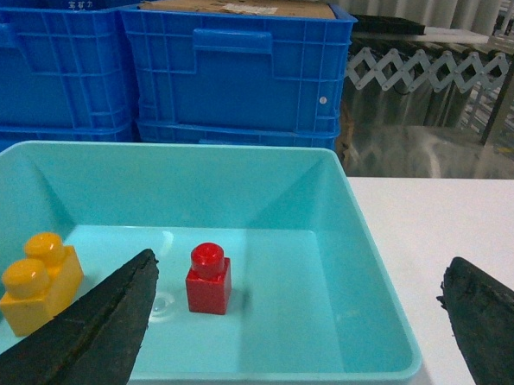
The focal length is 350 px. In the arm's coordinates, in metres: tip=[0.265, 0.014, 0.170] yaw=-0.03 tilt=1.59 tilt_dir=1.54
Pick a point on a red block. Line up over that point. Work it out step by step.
Red block: pixel (209, 280)
Where the gripper would land: below the picture
Error right in the picture ≈ -0.056 m
Error up in the picture ≈ 0.121 m
Picture right, in the arm's axes = (cos(yaw), sin(yaw)) = (cos(-0.03), sin(-0.03)) = (1.000, -0.030)
Picture up, in the arm's axes = (-sin(yaw), cos(yaw)) = (0.030, 1.000)
Move = error right * picture right + error up * picture up = -0.056 * (1.000, -0.030) + 0.121 * (0.030, 1.000) = (-0.052, 0.123) m
New position = tip + move = (0.265, 0.014) + (-0.052, 0.123) = (0.213, 0.137) m
Length of the move = sqrt((-0.052)^2 + 0.123^2) = 0.134 m
Lined up already (within 0.02 m)? 0.134 >= 0.02, so no
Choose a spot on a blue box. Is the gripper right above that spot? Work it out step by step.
Blue box: pixel (380, 312)
Where the gripper would land: below the picture
Error right in the picture ≈ 0.053 m
Error up in the picture ≈ 0.057 m
Picture right, in the arm's axes = (cos(yaw), sin(yaw)) = (cos(-0.03), sin(-0.03)) = (1.000, -0.030)
Picture up, in the arm's axes = (-sin(yaw), cos(yaw)) = (0.030, 1.000)
Move = error right * picture right + error up * picture up = 0.053 * (1.000, -0.030) + 0.057 * (0.030, 1.000) = (0.055, 0.055) m
New position = tip + move = (0.265, 0.014) + (0.055, 0.055) = (0.320, 0.069) m
Length of the move = sqrt(0.055^2 + 0.055^2) = 0.078 m
Lined up (within 0.02 m)? 0.078 >= 0.02, so no
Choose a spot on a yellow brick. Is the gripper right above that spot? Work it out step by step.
Yellow brick: pixel (38, 282)
Where the gripper would land: below the picture
Error right in the picture ≈ -0.173 m
Error up in the picture ≈ 0.101 m
Picture right, in the arm's axes = (cos(yaw), sin(yaw)) = (cos(-0.03), sin(-0.03)) = (1.000, -0.030)
Picture up, in the arm's axes = (-sin(yaw), cos(yaw)) = (0.030, 1.000)
Move = error right * picture right + error up * picture up = -0.173 * (1.000, -0.030) + 0.101 * (0.030, 1.000) = (-0.170, 0.106) m
New position = tip + move = (0.265, 0.014) + (-0.170, 0.106) = (0.095, 0.120) m
Length of the move = sqrt((-0.170)^2 + 0.106^2) = 0.200 m
Lined up (within 0.02 m)? 0.200 >= 0.02, so no
